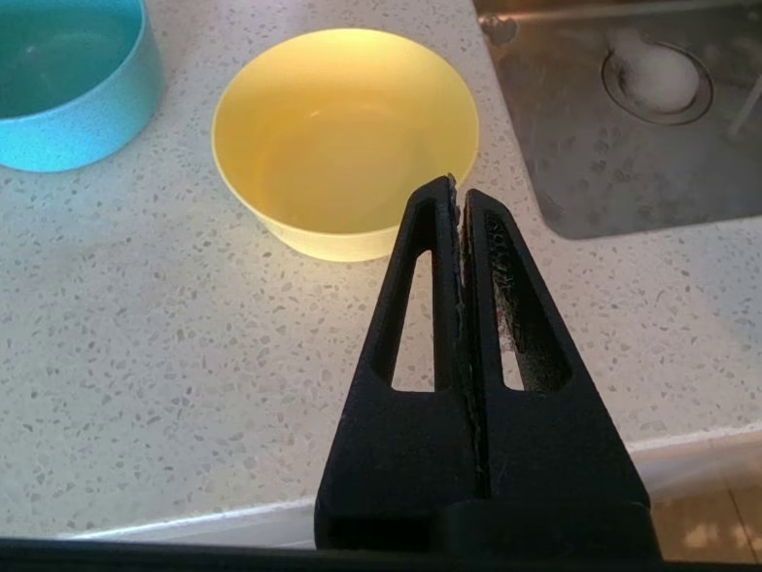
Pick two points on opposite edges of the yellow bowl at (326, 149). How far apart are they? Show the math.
True span: about 12.0 cm
Opposite edges: (257, 218), (429, 48)
Span in pixels = sqrt((429 - 257)^2 + (218 - 48)^2) = 242 px
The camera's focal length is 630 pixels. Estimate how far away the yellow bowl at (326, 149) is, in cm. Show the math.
Distance from the camera = focal length * true span / span in pixels = 630 * 12.0 / 242 = 31.2 cm
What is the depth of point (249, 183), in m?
0.308
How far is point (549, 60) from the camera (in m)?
0.644
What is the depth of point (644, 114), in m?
0.608
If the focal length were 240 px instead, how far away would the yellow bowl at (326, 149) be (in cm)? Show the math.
Distance from the camera = focal length * true span / span in pixels = 240 * 12.0 / 242 = 11.9 cm
